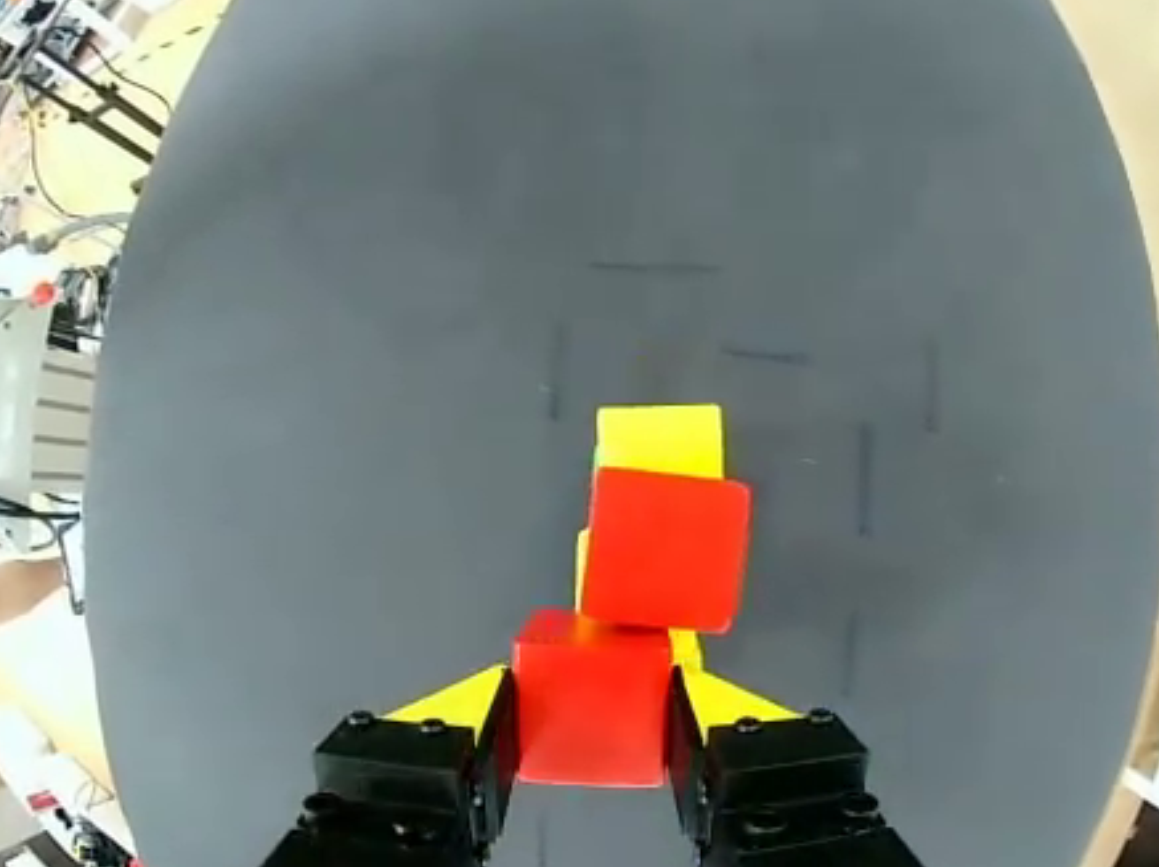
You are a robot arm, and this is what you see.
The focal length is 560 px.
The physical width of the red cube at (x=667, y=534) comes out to 2.9 cm.
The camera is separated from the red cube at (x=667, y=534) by 10.3 cm.
